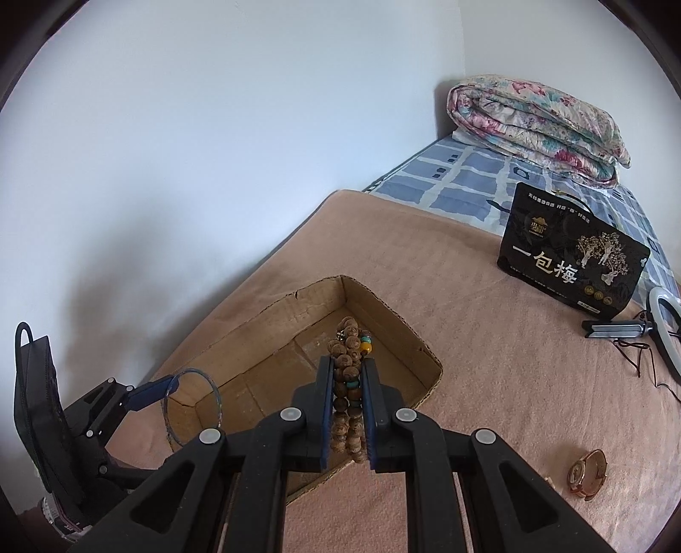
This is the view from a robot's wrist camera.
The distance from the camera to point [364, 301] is 29.6 centimetres.
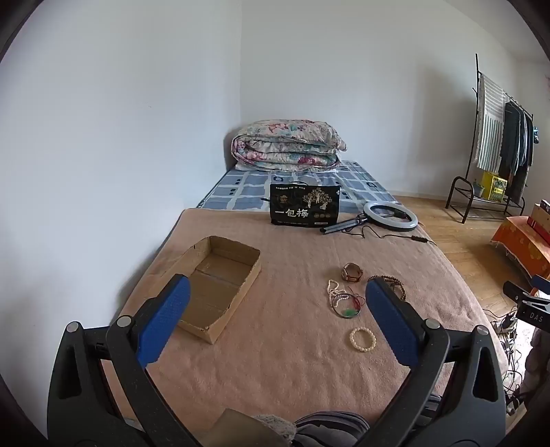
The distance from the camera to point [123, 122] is 39.3 centimetres.
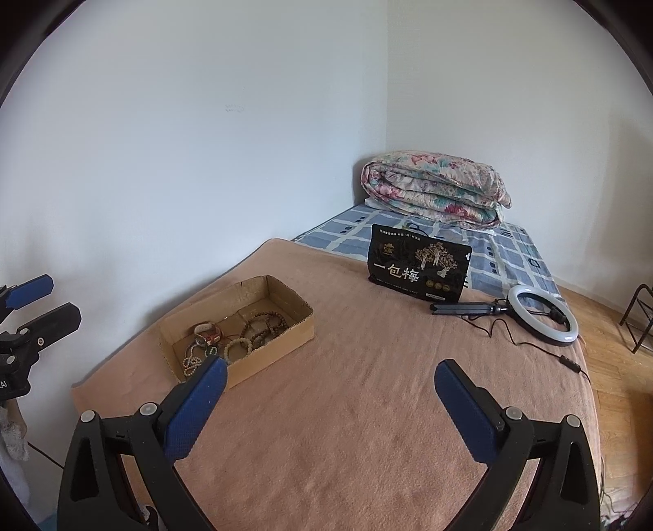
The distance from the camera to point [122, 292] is 39.7 centimetres.
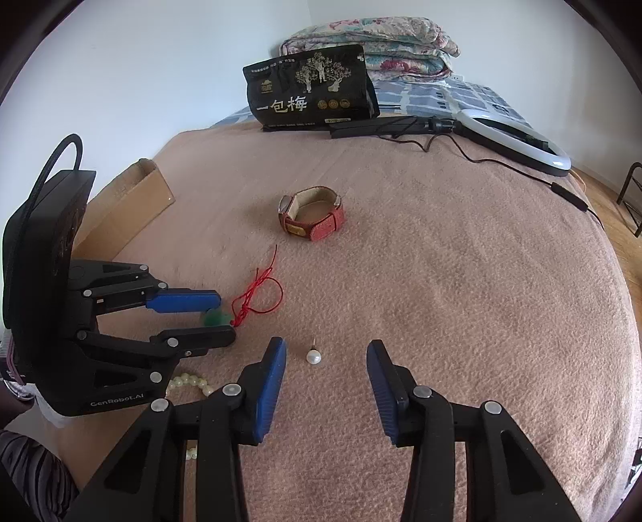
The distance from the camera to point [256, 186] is 28.8 centimetres.
